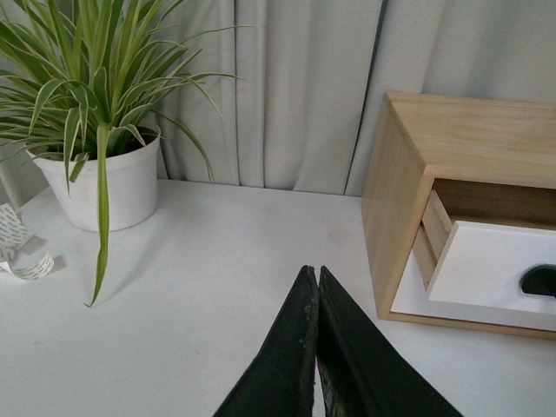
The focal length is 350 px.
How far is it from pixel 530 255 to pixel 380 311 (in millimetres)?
194

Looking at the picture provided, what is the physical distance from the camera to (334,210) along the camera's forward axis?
0.629m

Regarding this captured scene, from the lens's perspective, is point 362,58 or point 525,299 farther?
point 362,58

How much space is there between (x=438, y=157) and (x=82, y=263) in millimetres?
466

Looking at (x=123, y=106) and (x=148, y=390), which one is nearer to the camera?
(x=148, y=390)

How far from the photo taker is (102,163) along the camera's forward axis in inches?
15.58

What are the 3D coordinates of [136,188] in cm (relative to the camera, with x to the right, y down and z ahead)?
(-21.3, -3.7, 52.1)

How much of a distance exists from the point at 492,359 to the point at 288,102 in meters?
0.462

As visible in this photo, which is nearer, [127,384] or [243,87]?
[127,384]

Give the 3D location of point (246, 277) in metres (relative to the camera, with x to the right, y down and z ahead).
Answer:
(-0.044, 0.089, 0.480)

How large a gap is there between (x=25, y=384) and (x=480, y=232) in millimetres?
436

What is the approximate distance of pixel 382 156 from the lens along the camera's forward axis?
19.57 inches

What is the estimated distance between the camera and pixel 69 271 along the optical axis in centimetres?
46.6

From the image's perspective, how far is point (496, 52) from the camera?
0.503 m

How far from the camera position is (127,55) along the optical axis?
1.415ft

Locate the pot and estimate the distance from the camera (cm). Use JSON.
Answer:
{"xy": [132, 188], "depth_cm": 51.4}

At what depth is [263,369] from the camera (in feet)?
0.203

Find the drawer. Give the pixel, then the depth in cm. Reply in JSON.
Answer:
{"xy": [495, 270], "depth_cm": 26.5}

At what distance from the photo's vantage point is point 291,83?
57.0 cm
